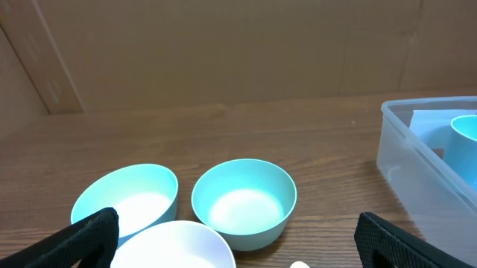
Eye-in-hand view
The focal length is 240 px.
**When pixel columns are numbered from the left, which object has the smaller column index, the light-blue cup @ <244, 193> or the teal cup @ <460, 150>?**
The light-blue cup.

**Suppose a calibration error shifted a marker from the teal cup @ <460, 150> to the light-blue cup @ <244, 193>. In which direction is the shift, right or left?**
Left.

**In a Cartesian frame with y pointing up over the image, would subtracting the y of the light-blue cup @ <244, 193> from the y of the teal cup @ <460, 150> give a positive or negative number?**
Positive.

